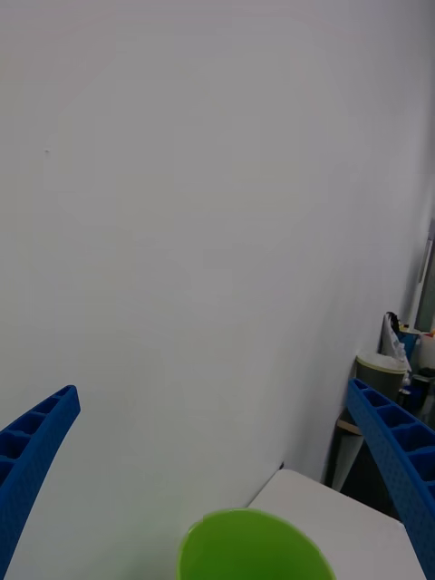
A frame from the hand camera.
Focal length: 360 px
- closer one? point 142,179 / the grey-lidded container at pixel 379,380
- Point 142,179 is closer to the camera.
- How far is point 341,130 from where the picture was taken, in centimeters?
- Depth: 78 cm.
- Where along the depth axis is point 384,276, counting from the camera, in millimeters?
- Approximately 1709 mm.
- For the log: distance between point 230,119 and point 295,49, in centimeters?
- Roughly 21 cm in a straight line.
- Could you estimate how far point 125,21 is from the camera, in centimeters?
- 29 cm or so.
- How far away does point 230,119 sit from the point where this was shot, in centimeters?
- That's 43 cm.
